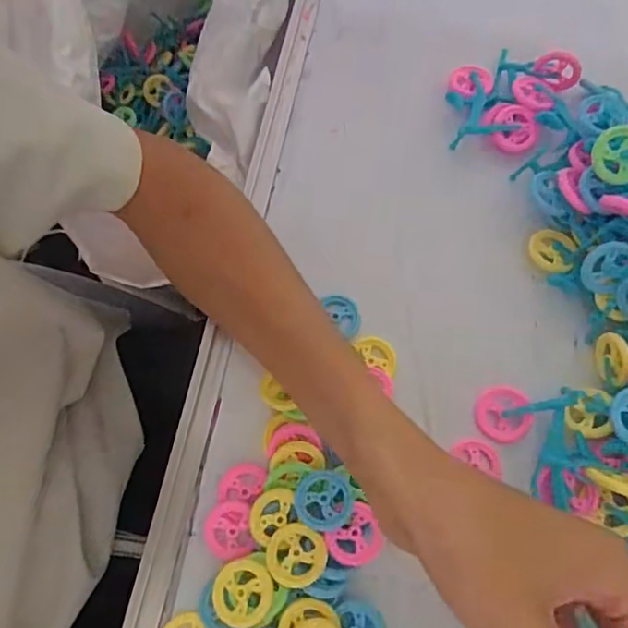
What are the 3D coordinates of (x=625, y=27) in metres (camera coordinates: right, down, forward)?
(0.229, -0.210, 0.420)

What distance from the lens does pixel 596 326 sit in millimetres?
324

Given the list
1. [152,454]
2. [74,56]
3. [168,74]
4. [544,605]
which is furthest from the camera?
[168,74]

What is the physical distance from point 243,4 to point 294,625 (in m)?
0.41

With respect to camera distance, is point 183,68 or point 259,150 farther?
point 183,68

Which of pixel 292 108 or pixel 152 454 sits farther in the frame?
pixel 152 454

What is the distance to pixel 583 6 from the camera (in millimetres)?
421

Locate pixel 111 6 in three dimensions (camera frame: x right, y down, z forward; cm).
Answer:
(-15.7, -23.8, 44.3)

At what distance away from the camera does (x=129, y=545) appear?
0.42m

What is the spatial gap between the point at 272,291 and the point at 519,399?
0.15 meters

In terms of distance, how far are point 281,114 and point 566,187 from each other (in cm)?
19.1

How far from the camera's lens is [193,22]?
60.8 cm

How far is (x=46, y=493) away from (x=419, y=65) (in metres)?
0.39

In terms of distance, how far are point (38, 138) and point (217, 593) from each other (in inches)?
9.18

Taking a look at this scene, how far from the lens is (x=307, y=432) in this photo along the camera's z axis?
310 millimetres

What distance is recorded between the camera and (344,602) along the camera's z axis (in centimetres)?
28.1

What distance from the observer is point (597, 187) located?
1.044 ft

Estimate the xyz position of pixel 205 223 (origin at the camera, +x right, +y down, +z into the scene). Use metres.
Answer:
(-0.056, -0.046, 0.294)

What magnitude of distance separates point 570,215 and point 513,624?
0.742 ft

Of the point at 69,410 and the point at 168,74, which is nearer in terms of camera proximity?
the point at 69,410

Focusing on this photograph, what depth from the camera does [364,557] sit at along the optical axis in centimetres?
28.5

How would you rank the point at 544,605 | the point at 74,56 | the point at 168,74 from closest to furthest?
the point at 544,605, the point at 74,56, the point at 168,74

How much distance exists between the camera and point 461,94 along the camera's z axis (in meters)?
0.38
